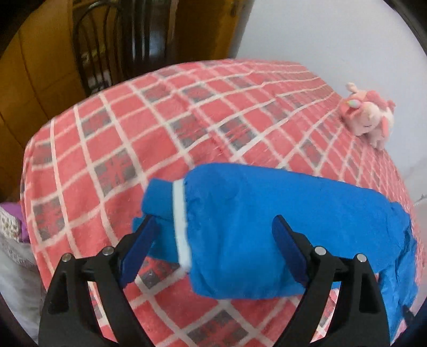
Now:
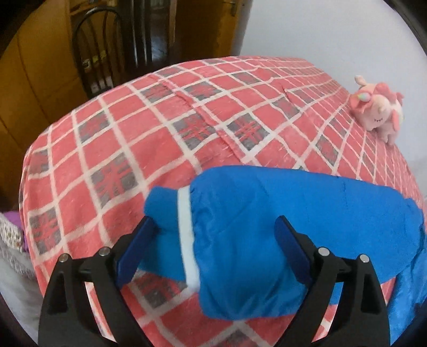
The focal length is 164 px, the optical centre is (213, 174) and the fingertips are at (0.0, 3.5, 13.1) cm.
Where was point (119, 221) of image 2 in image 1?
[120, 207]
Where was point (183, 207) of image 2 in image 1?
[177, 197]
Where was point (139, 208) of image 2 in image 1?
[138, 196]
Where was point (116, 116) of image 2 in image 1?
[118, 114]
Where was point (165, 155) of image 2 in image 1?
[162, 152]
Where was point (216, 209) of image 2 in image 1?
[205, 200]
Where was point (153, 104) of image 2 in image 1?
[152, 104]
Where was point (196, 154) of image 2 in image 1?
[190, 152]
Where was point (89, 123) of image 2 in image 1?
[92, 118]
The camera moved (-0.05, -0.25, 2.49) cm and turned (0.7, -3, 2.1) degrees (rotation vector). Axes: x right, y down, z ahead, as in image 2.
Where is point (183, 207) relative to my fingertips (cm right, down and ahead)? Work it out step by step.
In image 1: (177, 197)
Lens distortion: small
Corrected for the turn = (177, 197) rotated by (-0.7, 3, -2.1) degrees = (187, 200)
Parallax in y = 200 − 207 = -7 px, too small to triangulate
Depth by eye ≈ 13.6 cm
Right of the camera = (x − centre x) × depth / focal length = (183 − 213) × 13.6 / 164 = -2.5 cm
Down from the camera = (y − centre y) × depth / focal length = (207 − 174) × 13.6 / 164 = 2.7 cm
From the fingertips = (right, down, depth) − fingertips = (-2.5, 2.7, 13.6) − (0.0, 3.5, 13.1) = (-2.5, -0.8, 0.5) cm
Between the fingers? maybe
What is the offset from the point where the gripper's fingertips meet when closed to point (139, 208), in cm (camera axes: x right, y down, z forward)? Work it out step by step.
In image 1: (138, 196)
Lens distortion: small
Corrected for the turn = (138, 196) rotated by (-0.7, 3, -2.1) degrees = (149, 200)
Parallax in x = 149 − 139 = 10 px
Pixels from centre = 149 − 213 = -64 px
Depth = (focal length × move right − pixels from centre × move ahead) / parallax = (164 × (-0.05) − (-64) × 2.49) / 10 = (-8.2 − (-159.36)) / 10 = 151.16 / 10 = 15.1 cm
Right of the camera ≈ -7.5 cm
Down from the camera ≈ 3.4 cm
From the fingertips = (right, down, depth) − fingertips = (-7.5, 3.4, 15.1) − (0.0, 3.5, 13.1) = (-7.5, -0.1, 2.0) cm
Between the fingers? no
